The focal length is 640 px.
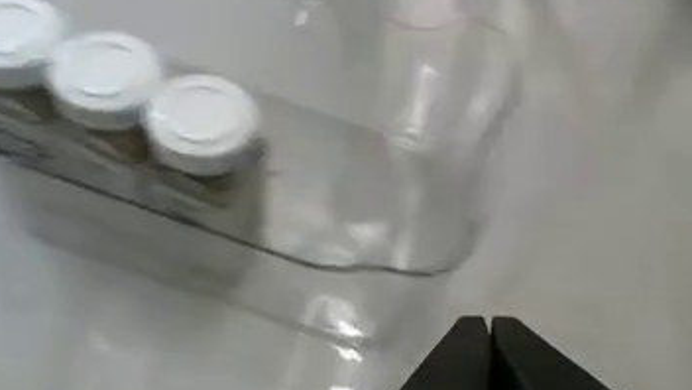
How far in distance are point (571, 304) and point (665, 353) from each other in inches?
2.59

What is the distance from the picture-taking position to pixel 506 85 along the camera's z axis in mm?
478

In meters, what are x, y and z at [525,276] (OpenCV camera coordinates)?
(0.113, 0.051, 0.386)

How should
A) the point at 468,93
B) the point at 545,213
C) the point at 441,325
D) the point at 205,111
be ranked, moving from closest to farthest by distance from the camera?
the point at 205,111 < the point at 441,325 < the point at 545,213 < the point at 468,93

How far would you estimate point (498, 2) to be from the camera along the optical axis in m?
0.53

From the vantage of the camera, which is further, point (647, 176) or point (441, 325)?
point (647, 176)

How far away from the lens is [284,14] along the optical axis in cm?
49.0

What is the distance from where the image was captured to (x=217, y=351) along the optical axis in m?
0.34

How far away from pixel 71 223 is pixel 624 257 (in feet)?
1.10

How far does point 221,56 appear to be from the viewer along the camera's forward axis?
0.46 meters

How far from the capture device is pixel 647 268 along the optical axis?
39.8 centimetres

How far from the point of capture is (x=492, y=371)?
0.08 metres

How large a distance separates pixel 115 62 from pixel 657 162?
369 mm

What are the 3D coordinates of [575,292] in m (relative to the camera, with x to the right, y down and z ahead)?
(0.144, 0.061, 0.383)

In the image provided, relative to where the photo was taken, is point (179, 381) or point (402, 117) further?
point (402, 117)

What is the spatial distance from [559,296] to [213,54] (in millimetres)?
283

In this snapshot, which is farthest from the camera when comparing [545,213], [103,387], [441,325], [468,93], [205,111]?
[468,93]

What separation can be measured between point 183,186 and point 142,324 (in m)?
0.09

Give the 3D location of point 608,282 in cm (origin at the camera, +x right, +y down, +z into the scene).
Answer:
(16.9, 5.6, 38.9)

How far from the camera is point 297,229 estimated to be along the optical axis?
388 millimetres

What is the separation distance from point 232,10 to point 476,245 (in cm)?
24.8

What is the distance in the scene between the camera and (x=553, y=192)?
426 millimetres
